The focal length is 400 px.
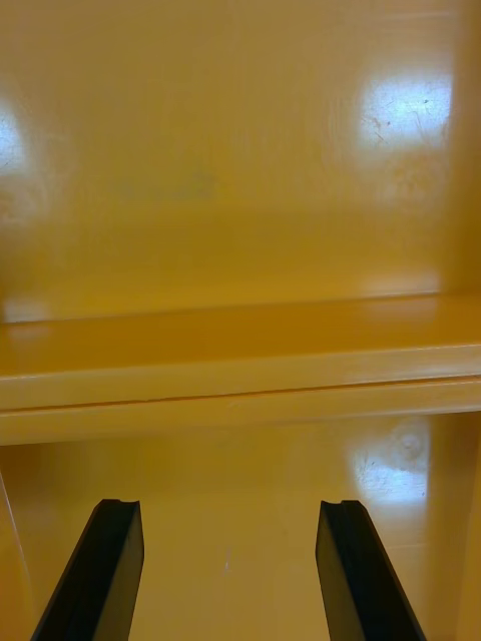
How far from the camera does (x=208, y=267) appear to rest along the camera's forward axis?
0.694 feet

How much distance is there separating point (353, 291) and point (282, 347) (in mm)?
73

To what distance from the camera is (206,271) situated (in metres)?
0.212

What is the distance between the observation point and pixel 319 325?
0.189 metres

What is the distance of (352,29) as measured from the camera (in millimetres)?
182

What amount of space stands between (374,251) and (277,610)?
0.856ft

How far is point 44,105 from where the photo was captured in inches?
7.36

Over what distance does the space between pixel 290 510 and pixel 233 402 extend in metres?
0.138

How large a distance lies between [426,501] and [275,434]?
11.7 cm

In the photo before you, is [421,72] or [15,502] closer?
[421,72]

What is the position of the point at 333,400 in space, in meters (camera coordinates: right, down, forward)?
(0.042, 0.033, 0.164)

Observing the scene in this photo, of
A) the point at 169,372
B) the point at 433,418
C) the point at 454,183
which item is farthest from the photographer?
the point at 433,418

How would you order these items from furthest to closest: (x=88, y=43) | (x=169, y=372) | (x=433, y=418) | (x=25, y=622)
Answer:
(x=25, y=622) > (x=433, y=418) > (x=88, y=43) > (x=169, y=372)

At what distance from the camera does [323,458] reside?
24.9cm

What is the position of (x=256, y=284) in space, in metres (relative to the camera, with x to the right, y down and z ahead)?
(0.013, -0.019, 0.215)

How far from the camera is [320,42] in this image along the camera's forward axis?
183 millimetres

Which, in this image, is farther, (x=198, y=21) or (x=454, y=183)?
(x=454, y=183)

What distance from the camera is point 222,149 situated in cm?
19.5

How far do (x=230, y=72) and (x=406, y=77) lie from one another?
0.085 meters

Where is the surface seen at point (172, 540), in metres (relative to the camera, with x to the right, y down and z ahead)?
(-0.039, 0.147, 0.262)

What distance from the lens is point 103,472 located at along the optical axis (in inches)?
9.66

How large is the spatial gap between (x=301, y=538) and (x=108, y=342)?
19.1 centimetres
